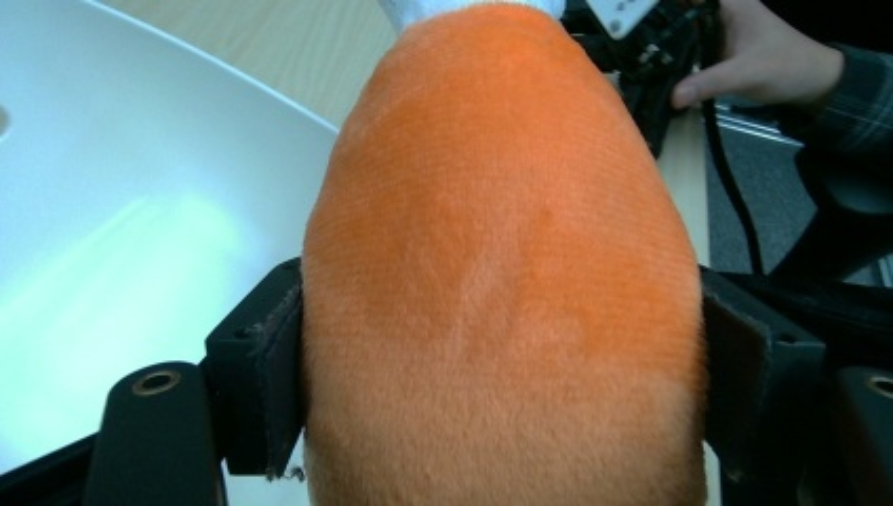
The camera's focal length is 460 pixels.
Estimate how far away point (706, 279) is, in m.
0.083
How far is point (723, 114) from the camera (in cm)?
139.0
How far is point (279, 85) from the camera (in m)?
0.386
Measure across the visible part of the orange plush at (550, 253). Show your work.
Physical size: about 6.6 cm
Opposite edges: (304, 253), (691, 253)
Size in pixels = 691 - 304 = 387 px
